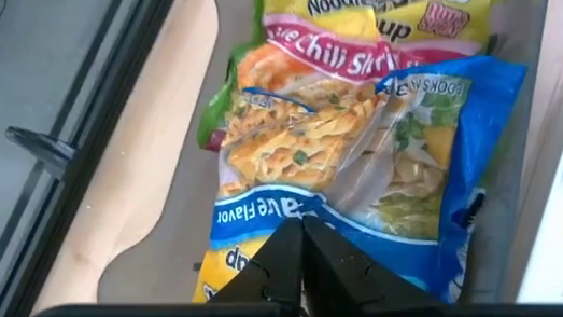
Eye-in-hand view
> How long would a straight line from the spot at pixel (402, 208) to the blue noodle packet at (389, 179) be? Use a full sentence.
A string stretched from the spot at pixel (402, 208) to the blue noodle packet at (389, 179) would measure 0.4 in.
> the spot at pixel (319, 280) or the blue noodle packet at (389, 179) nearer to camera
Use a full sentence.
Checking the spot at pixel (319, 280) against the blue noodle packet at (389, 179), the one with less depth is the spot at pixel (319, 280).
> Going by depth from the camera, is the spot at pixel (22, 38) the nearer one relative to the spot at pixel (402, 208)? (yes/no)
no
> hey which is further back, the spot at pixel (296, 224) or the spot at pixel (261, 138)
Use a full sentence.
Of the pair the spot at pixel (296, 224) and the spot at pixel (261, 138), the one farther out is the spot at pixel (261, 138).
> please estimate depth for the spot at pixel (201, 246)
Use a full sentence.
The spot at pixel (201, 246) lies at roughly 8.6 in from the camera.
